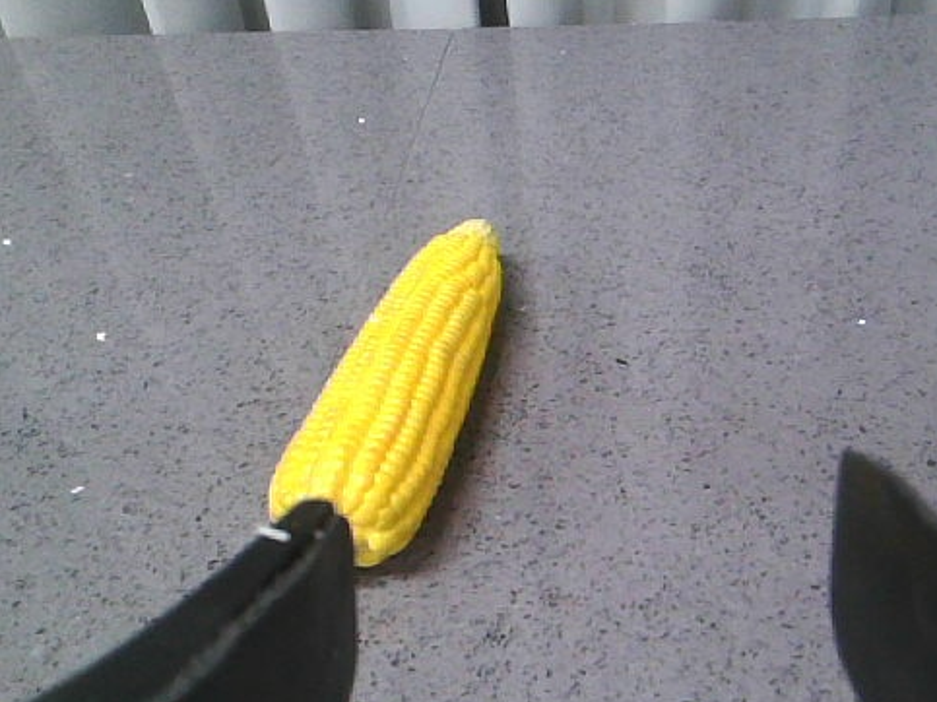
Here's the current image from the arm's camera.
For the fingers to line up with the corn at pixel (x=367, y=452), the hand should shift 7.1 centimeters to the left.
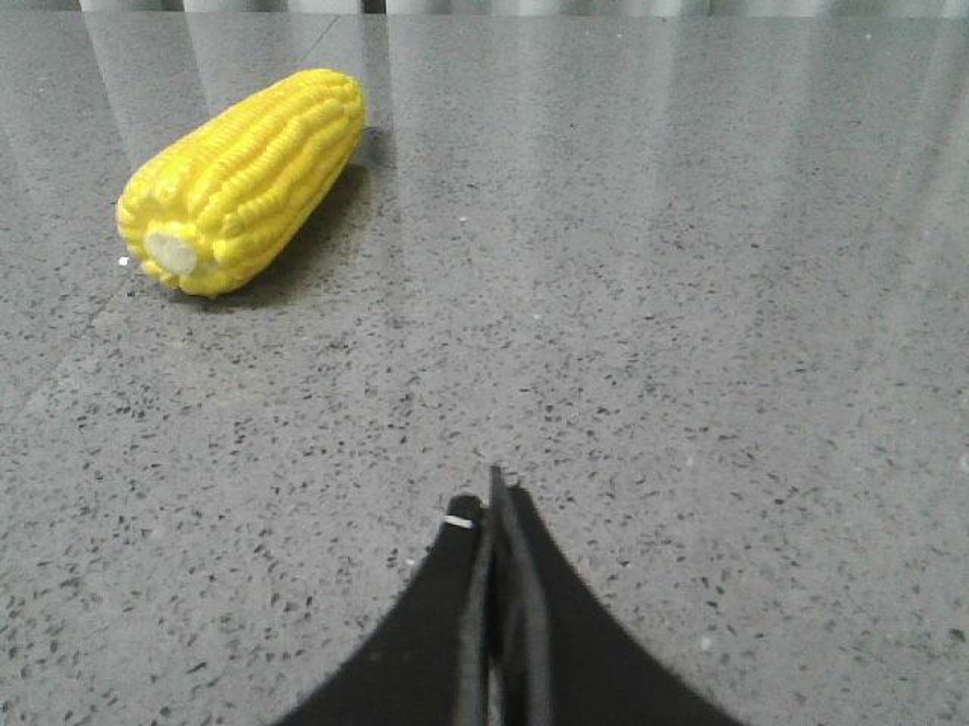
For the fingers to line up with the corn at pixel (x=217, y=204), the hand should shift 8.6 centimeters to the left.
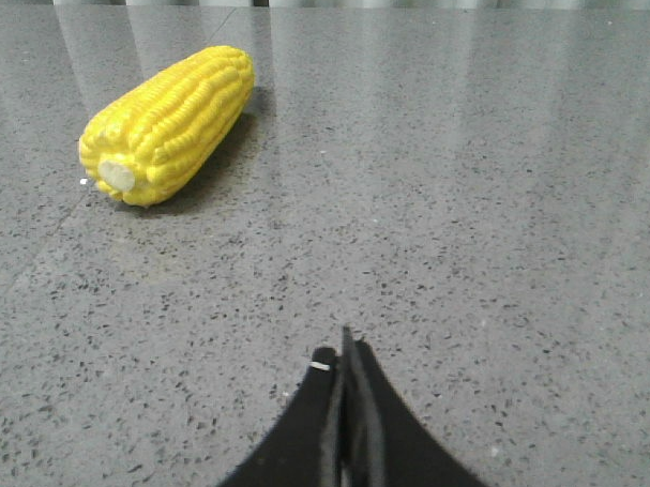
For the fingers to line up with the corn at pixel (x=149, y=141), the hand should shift 8.6 centimeters to the left.
